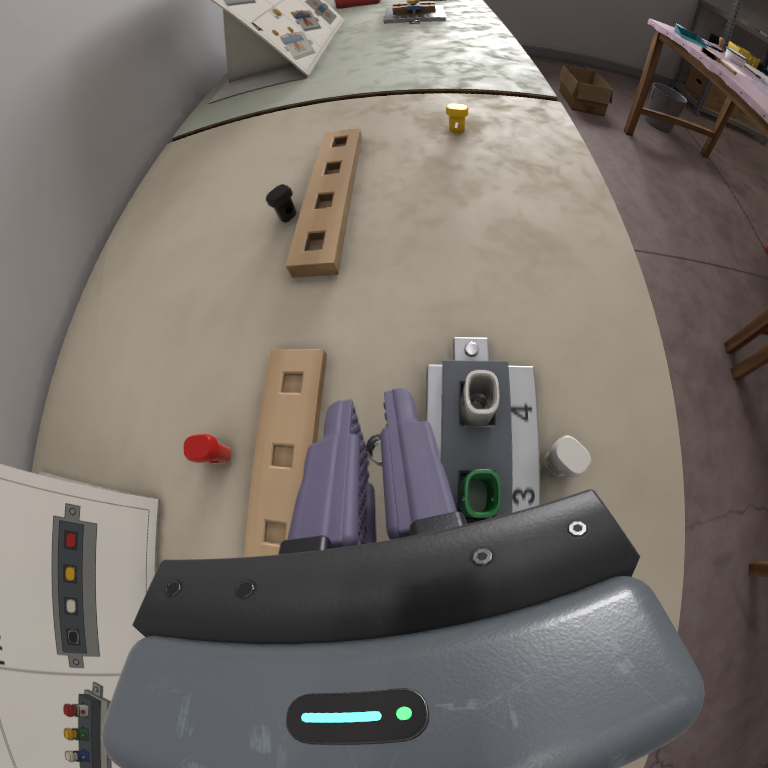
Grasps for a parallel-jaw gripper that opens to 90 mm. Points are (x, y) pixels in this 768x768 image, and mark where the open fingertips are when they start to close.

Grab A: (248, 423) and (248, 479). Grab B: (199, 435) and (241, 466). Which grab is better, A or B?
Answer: B

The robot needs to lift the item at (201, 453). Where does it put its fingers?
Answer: [[215, 483], [219, 426]]

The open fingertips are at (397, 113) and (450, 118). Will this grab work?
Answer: No

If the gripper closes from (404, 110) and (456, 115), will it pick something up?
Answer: No

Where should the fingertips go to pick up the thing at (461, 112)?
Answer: [[429, 122], [485, 129]]

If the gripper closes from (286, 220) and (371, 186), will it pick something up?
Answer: No

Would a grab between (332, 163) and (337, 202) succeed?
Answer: No

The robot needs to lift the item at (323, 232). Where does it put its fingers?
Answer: [[306, 177], [365, 186]]

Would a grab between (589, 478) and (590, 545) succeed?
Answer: No

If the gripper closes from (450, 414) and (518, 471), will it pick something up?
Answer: No

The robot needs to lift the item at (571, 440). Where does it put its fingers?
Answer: [[538, 486], [577, 437]]

